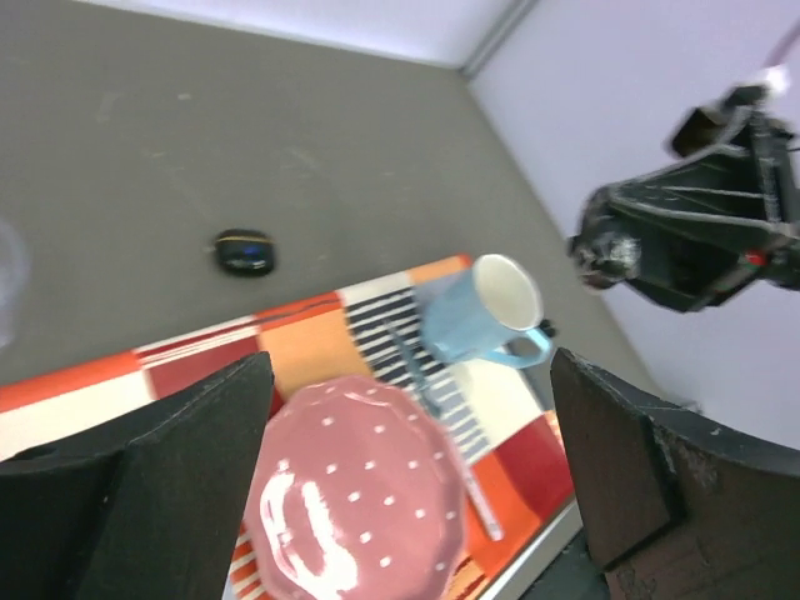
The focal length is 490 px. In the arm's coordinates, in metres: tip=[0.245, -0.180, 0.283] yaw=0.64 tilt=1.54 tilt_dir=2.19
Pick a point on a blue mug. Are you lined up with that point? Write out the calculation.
Blue mug: pixel (481, 319)
Going straight down, the gripper lands at: (203, 530)
Gap right in the picture ≈ 0.176 m
Gap up in the picture ≈ 0.182 m
Picture right, in the arm's axes = (cos(yaw), sin(yaw)) = (cos(0.64), sin(0.64)) = (0.802, 0.597)
Picture up, in the arm's axes = (-sin(yaw), cos(yaw)) = (-0.597, 0.802)
Move = gap right × picture right + gap up × picture up = 0.176 × (0.802, 0.597) + 0.182 × (-0.597, 0.802) = (0.032, 0.251) m
Goal = tip + move = (0.245, -0.180) + (0.032, 0.251) = (0.277, 0.071) m
Length of the move = √(0.032² + 0.251²) = 0.253 m
Lined up (within 0.02 m)? 0.253 ≥ 0.02, so no
